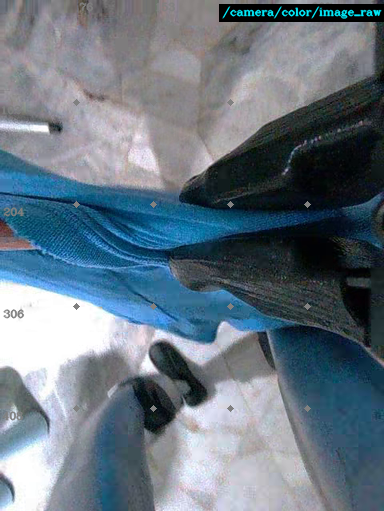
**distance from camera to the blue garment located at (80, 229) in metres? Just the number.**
0.080

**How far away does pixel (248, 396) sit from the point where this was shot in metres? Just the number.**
0.781

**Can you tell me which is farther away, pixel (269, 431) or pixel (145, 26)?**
pixel (145, 26)

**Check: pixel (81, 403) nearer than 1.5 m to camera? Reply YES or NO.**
YES.

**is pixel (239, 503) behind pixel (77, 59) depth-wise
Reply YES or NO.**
NO.

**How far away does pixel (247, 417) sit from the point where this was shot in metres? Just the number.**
0.779

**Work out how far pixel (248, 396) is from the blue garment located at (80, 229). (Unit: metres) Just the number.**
0.802

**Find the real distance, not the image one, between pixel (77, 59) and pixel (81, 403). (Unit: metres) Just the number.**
0.979

